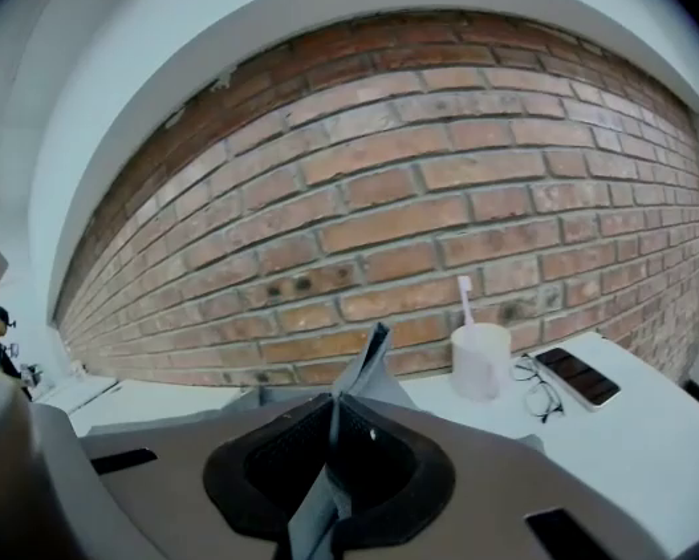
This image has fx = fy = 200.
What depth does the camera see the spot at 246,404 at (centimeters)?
Roughly 30.1 cm.
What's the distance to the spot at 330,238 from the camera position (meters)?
Roughly 0.321 m.
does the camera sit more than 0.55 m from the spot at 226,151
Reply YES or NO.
NO.
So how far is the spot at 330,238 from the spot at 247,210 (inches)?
Roughly 6.6 in.
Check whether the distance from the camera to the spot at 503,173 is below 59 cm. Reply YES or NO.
YES.
